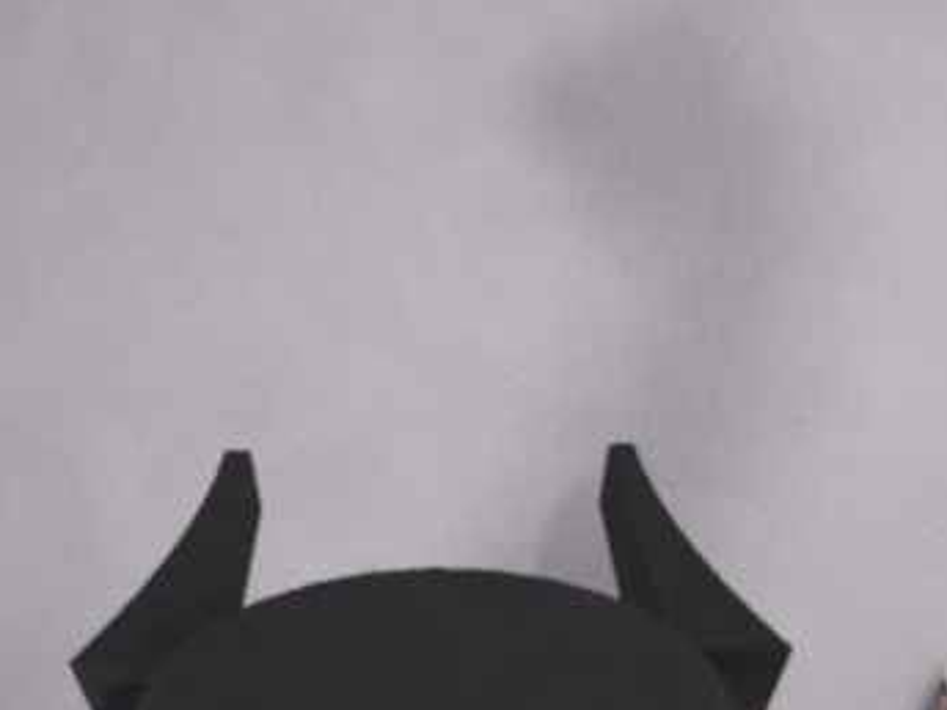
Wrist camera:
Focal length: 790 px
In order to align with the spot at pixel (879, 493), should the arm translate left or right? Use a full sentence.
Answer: The side of the gripper that the spot at pixel (879, 493) is on is the right.
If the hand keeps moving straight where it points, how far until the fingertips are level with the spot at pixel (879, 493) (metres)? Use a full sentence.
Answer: Depth-wise, along the approach, the spot at pixel (879, 493) lies in front of the fingers by 0.144 m.
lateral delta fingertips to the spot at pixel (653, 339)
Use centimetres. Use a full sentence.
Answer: Lining my fingers up with the spot at pixel (653, 339) takes a sideways move of 11.7 cm to the right.
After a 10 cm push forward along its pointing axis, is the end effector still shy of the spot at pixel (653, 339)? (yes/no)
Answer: Yes
